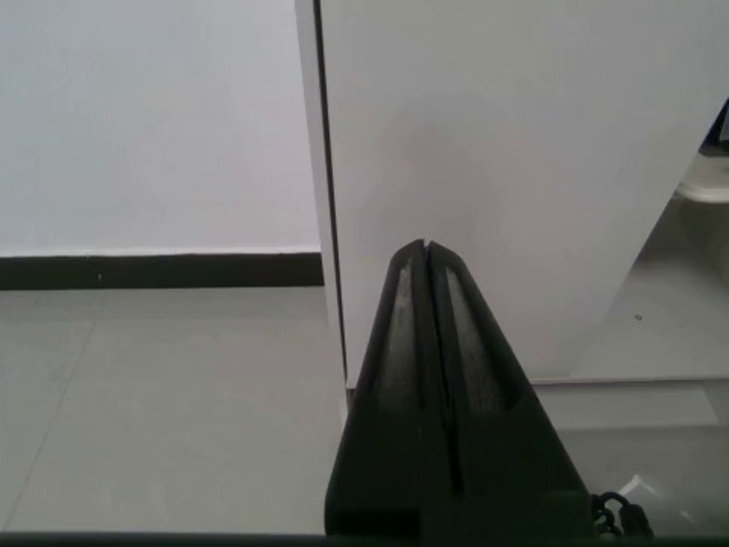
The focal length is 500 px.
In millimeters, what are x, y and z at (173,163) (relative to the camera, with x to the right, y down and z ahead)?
(-206, -119, 542)

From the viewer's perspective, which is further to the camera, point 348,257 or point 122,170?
point 122,170

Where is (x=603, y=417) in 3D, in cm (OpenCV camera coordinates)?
(28.4, 17.0, 56.9)

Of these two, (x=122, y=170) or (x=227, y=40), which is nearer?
(x=227, y=40)

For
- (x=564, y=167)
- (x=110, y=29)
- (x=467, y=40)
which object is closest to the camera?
(x=467, y=40)

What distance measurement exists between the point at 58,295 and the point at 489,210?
2.023 feet

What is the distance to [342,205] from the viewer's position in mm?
293

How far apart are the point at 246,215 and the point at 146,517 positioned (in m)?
0.340

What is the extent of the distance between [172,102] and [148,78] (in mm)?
29

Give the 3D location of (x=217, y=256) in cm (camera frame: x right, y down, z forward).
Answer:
(-18.4, -2.2, 62.8)

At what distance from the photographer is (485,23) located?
0.220 m

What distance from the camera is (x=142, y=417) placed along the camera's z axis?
571 mm

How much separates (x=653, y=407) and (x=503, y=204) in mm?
432

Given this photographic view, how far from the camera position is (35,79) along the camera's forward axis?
0.480 meters

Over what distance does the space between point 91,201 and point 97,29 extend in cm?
20.1

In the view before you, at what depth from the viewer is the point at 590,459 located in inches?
21.45

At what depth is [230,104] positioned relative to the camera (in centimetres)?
49.4

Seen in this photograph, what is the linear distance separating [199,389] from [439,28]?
50.0cm

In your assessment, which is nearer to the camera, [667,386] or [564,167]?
[564,167]

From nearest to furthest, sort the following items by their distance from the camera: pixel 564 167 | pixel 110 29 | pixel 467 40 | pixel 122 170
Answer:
pixel 467 40 < pixel 564 167 < pixel 110 29 < pixel 122 170

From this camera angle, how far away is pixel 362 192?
0.939 ft

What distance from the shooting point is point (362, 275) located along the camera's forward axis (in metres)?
0.339

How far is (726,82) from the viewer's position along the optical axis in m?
0.240
